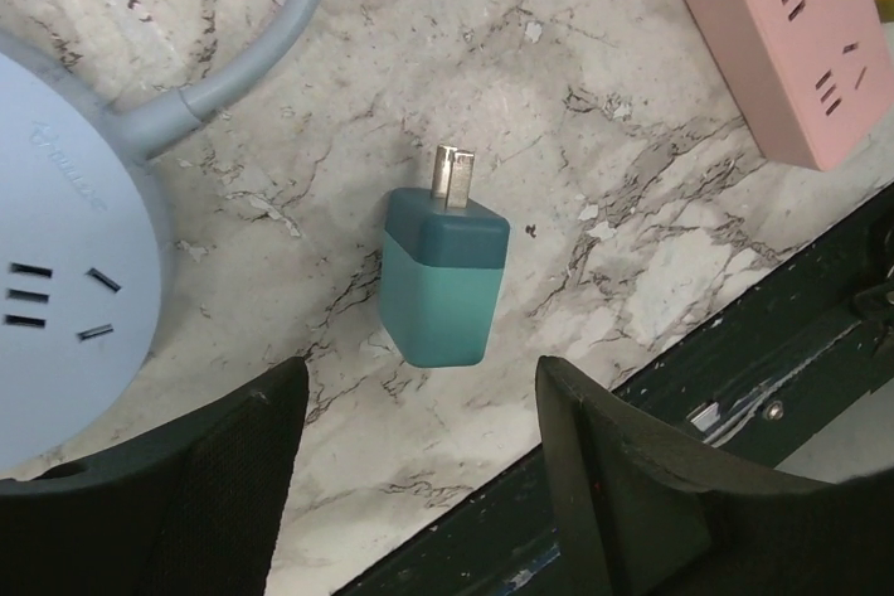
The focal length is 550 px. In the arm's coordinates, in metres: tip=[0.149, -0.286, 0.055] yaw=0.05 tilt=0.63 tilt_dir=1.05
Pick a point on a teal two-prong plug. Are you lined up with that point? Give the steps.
Teal two-prong plug: pixel (443, 284)
Going straight down, the gripper lands at: (409, 353)
Gap right in the image ≈ 0.009 m
Gap up in the image ≈ 0.022 m
Image right, in the arm's axes = (cos(yaw), sin(yaw)) = (cos(0.05), sin(0.05)) = (0.999, 0.050)
Image up, in the arm's axes = (-sin(yaw), cos(yaw)) = (-0.050, 0.999)
Move = gap right · image right + gap up · image up = 0.009 · (0.999, 0.050) + 0.022 · (-0.050, 0.999) = (0.008, 0.022) m
Goal = tip + move = (0.149, -0.286) + (0.008, 0.022) = (0.157, -0.264) m
Length of the move = √(0.008² + 0.022²) = 0.023 m
Lined up (within 0.02 m)? 0.023 ≥ 0.02, so no
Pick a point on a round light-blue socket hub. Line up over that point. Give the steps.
Round light-blue socket hub: pixel (10, 243)
Going straight down, the gripper lands at: (409, 353)
Gap right in the image ≈ -0.089 m
Gap up in the image ≈ 0.040 m
Image right, in the arm's axes = (cos(yaw), sin(yaw)) = (cos(0.05), sin(0.05)) = (0.999, 0.050)
Image up, in the arm's axes = (-sin(yaw), cos(yaw)) = (-0.050, 0.999)
Move = gap right · image right + gap up · image up = -0.089 · (0.999, 0.050) + 0.040 · (-0.050, 0.999) = (-0.091, 0.036) m
Goal = tip + move = (0.149, -0.286) + (-0.091, 0.036) = (0.058, -0.250) m
Length of the move = √((-0.091)² + 0.036²) = 0.098 m
Lined up before the move (within 0.02 m)? 0.098 ≥ 0.02, so no
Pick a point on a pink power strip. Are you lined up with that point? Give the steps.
Pink power strip: pixel (811, 66)
Going straight down, the gripper lands at: (409, 353)
Gap right in the image ≈ 0.149 m
Gap up in the image ≈ 0.081 m
Image right, in the arm's axes = (cos(yaw), sin(yaw)) = (cos(0.05), sin(0.05)) = (0.999, 0.050)
Image up, in the arm's axes = (-sin(yaw), cos(yaw)) = (-0.050, 0.999)
Move = gap right · image right + gap up · image up = 0.149 · (0.999, 0.050) + 0.081 · (-0.050, 0.999) = (0.145, 0.088) m
Goal = tip + move = (0.149, -0.286) + (0.145, 0.088) = (0.294, -0.198) m
Length of the move = √(0.145² + 0.088²) = 0.170 m
Lined up (within 0.02 m)? 0.170 ≥ 0.02, so no
